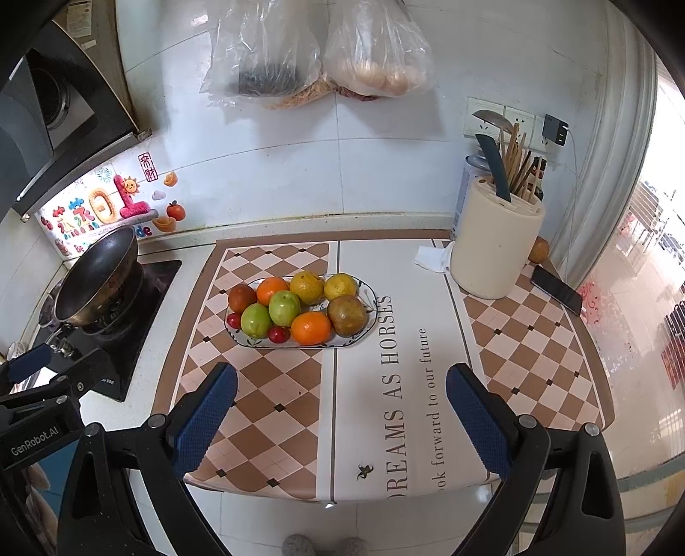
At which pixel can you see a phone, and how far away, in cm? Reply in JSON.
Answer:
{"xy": [556, 290], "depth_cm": 46.2}

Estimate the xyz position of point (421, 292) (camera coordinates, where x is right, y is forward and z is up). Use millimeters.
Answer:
(158, 499, -4)

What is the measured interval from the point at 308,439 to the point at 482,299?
41.1 centimetres

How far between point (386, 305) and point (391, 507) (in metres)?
0.895

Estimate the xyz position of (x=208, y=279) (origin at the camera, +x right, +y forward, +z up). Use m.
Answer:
(-0.309, 0.566, 0.027)

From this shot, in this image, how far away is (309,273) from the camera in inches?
18.08

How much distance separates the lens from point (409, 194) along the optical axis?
22.43 inches

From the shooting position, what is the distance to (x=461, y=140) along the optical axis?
0.453 m

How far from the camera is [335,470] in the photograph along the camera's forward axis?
0.993ft

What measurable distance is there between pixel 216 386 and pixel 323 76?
0.469m

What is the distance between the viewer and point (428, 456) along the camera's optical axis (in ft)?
0.999

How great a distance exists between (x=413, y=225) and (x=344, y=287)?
0.295 metres

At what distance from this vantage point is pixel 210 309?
0.505 metres

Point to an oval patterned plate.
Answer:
(369, 299)

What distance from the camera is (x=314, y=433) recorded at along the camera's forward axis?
0.342m

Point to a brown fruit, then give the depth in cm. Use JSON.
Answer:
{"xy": [347, 316], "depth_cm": 40.1}

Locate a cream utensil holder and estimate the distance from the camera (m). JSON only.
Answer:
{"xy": [496, 243], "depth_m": 0.385}

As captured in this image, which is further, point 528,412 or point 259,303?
point 259,303

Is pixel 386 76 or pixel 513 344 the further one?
pixel 513 344

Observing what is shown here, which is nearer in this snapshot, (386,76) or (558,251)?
(386,76)

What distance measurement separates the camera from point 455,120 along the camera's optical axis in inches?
16.58

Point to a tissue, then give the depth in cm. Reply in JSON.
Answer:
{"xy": [432, 258], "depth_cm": 54.6}
